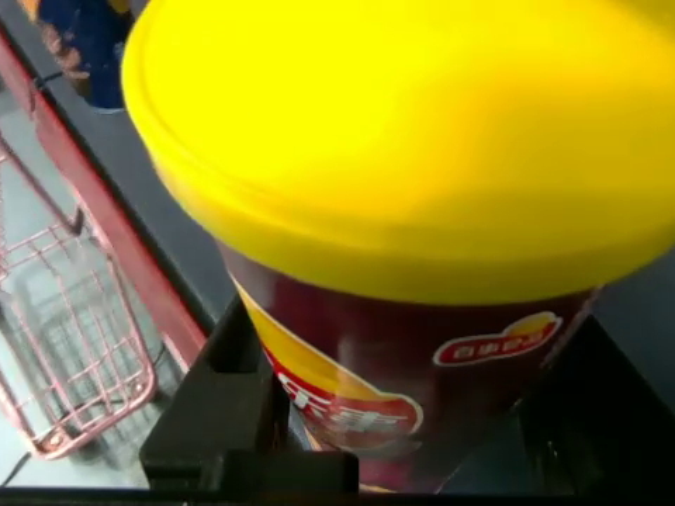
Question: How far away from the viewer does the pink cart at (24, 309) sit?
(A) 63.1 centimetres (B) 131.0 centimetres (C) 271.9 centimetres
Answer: (B) 131.0 centimetres

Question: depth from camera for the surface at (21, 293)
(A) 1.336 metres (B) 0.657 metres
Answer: (A) 1.336 metres

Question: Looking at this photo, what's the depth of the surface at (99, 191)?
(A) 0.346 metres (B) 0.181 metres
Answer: (A) 0.346 metres

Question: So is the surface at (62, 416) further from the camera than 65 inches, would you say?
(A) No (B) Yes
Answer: (A) No

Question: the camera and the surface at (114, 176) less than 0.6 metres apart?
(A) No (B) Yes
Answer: (B) Yes

